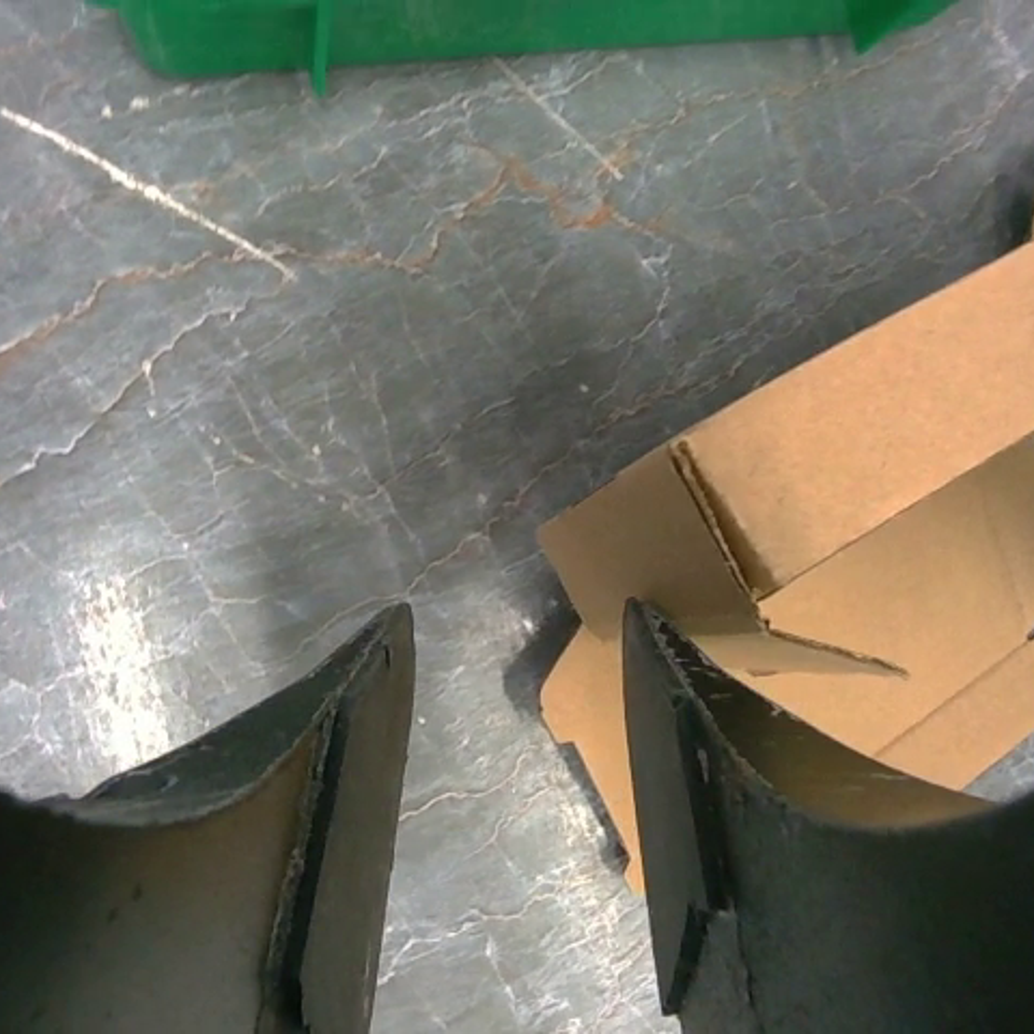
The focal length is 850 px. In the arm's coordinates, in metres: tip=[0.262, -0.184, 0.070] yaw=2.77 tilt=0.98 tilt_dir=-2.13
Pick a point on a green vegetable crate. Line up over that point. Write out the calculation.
Green vegetable crate: at (186, 37)
Going straight down, the gripper lands at: (451, 619)
Gap right in the picture ≈ -0.061 m
Gap up in the picture ≈ 0.120 m
Picture right, in the arm's axes = (cos(yaw), sin(yaw)) = (cos(2.77), sin(2.77)) = (-0.932, 0.363)
Picture up, in the arm's axes = (-sin(yaw), cos(yaw)) = (-0.363, -0.932)
Move = gap right × picture right + gap up × picture up = -0.061 × (-0.932, 0.363) + 0.120 × (-0.363, -0.932) = (0.013, -0.134) m
Target = tip + move = (0.262, -0.184) + (0.013, -0.134) = (0.275, -0.318) m
Distance to move = √(0.013² + (-0.134)²) = 0.135 m
Lined up to begin with (within 0.02 m)? 0.135 ≥ 0.02, so no
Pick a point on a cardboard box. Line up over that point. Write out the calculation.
Cardboard box: at (851, 537)
Going straight down, the gripper lands at: (451, 619)
Gap right in the picture ≈ 0.034 m
Gap up in the picture ≈ 0.013 m
Picture right, in the arm's axes = (cos(yaw), sin(yaw)) = (cos(2.77), sin(2.77)) = (-0.932, 0.363)
Picture up, in the arm's axes = (-sin(yaw), cos(yaw)) = (-0.363, -0.932)
Move = gap right × picture right + gap up × picture up = 0.034 × (-0.932, 0.363) + 0.013 × (-0.363, -0.932) = (-0.036, 0.000) m
Target = tip + move = (0.262, -0.184) + (-0.036, 0.000) = (0.226, -0.184) m
Distance to move = √((-0.036)² + 0.000²) = 0.036 m
Lined up to begin with (within 0.02 m)? 0.036 ≥ 0.02, so no
